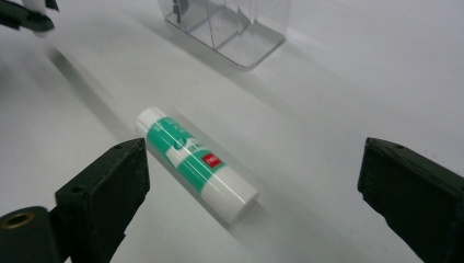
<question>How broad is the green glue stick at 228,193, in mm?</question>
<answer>22 millimeters</answer>
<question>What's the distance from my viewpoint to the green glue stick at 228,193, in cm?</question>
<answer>13 centimeters</answer>
